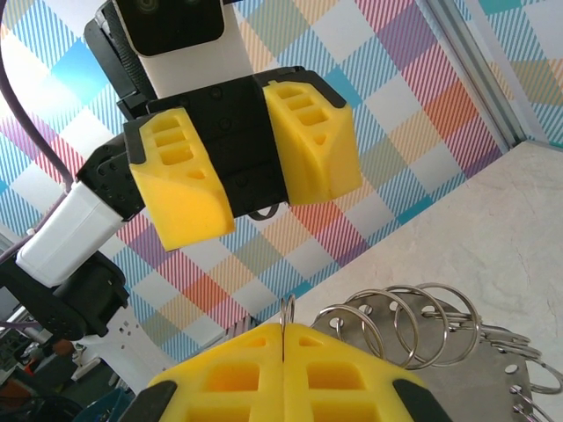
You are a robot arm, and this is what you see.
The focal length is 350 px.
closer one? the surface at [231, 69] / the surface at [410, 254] surface at [231, 69]
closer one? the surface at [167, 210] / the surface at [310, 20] surface at [167, 210]
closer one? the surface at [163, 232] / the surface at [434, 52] surface at [163, 232]
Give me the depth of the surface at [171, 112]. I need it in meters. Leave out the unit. 0.145
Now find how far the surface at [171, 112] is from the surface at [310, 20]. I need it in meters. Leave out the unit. 0.599
